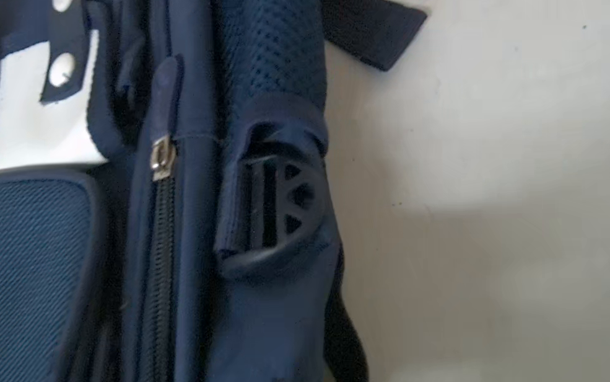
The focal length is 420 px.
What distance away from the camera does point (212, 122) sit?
4.82 inches

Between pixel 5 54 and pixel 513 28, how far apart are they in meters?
0.20

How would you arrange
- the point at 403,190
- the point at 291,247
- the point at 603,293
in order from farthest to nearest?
1. the point at 403,190
2. the point at 603,293
3. the point at 291,247

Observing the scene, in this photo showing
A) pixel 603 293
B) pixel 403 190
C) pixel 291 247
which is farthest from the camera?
pixel 403 190

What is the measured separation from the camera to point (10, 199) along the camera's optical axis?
0.432 ft

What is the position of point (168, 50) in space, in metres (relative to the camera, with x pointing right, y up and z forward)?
(-0.046, 0.044, 0.138)

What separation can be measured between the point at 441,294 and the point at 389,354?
2.6cm

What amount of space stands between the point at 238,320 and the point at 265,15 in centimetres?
8.2

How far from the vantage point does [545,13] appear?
6.14 inches

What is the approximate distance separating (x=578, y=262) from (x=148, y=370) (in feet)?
0.42

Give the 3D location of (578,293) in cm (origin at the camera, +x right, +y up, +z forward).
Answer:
(8.0, -2.8, 12.9)

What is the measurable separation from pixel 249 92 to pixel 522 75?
0.319 ft

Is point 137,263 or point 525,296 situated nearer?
point 137,263

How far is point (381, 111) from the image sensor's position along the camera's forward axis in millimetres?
169

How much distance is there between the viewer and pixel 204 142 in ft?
0.39

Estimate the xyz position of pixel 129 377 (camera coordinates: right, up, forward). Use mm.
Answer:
(-47, -46, 104)

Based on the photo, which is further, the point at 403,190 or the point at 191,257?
the point at 403,190

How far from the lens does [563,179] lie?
5.47 inches

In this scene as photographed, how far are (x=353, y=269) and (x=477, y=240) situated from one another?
4.2cm

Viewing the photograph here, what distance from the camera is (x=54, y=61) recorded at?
15.3 centimetres

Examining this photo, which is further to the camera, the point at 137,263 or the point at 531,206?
the point at 531,206

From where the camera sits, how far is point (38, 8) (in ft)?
0.57

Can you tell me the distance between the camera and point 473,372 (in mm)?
133
